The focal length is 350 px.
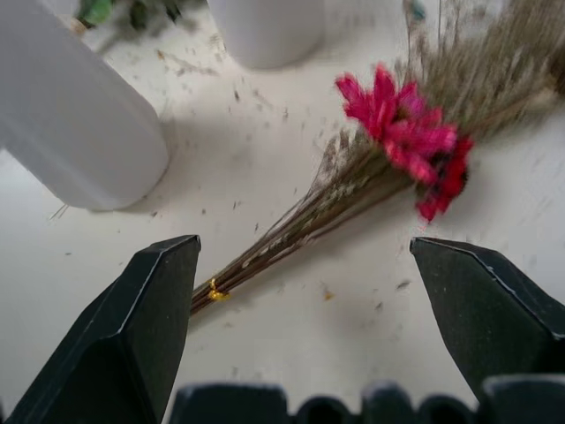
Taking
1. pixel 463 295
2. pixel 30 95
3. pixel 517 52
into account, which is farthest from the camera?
pixel 517 52

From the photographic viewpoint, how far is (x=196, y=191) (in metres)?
0.216

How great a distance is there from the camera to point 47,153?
175 mm

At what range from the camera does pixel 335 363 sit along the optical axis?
0.163 m

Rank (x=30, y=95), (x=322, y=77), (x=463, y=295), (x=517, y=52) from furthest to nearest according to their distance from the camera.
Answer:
1. (x=322, y=77)
2. (x=517, y=52)
3. (x=30, y=95)
4. (x=463, y=295)

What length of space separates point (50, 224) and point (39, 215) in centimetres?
1.3

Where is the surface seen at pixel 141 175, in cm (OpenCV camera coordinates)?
(-8.2, -2.1, 20.7)

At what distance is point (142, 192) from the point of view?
214 millimetres

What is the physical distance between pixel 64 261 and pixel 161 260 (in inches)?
6.76

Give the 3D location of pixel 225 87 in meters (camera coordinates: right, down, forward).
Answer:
(-0.039, -0.088, 0.249)

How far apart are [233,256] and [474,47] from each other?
6.87 inches

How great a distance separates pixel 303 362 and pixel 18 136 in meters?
0.173

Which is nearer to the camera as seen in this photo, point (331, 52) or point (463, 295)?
point (463, 295)

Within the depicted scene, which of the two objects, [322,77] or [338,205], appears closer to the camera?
[338,205]

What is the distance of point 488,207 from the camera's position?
0.183m

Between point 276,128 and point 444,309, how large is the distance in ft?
0.541

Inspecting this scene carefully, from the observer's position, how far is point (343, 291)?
177 millimetres

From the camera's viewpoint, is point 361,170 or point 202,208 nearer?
point 361,170

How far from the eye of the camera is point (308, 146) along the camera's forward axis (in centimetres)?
21.6

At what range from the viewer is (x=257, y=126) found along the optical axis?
230 millimetres

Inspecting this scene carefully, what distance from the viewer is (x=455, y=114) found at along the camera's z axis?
17.7cm

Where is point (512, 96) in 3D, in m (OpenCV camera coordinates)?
(0.116, -0.057, 0.174)

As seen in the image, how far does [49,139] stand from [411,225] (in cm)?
18.8
